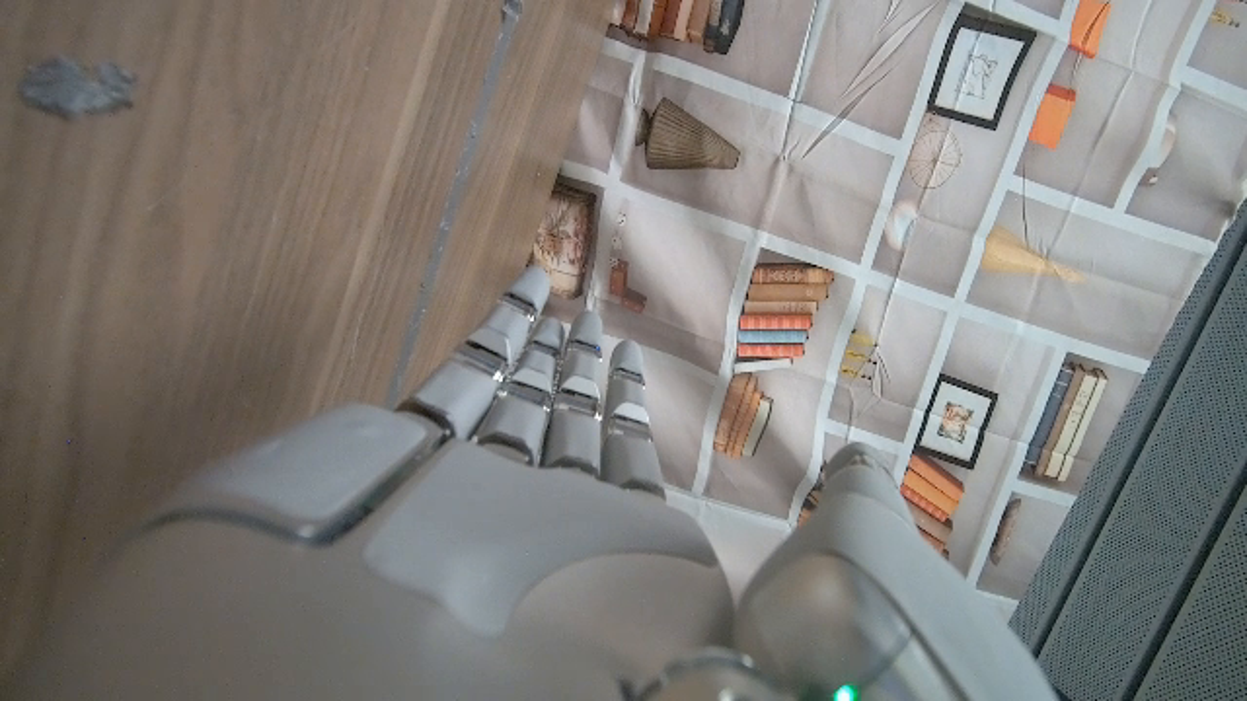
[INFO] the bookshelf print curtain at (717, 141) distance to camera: 55 cm
